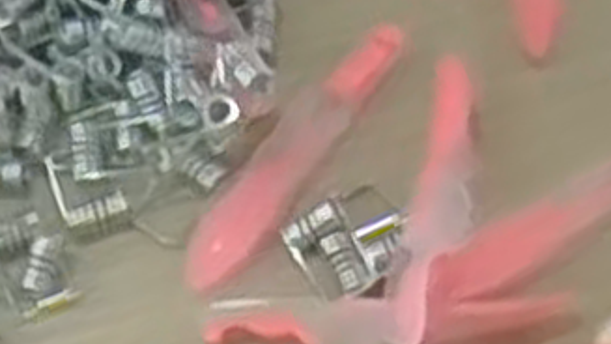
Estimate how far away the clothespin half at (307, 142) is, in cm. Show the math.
Edges: (396, 26), (188, 287)
Real size ≈ 7.7 cm
Apparent size = √((396 - 188)² + (287 - 26)²) = 334 px
Focal length ≈ 1430 px
Distance from the camera = focal length × real size / apparent size = 1430 × 7.7 / 334 = 33.0 cm
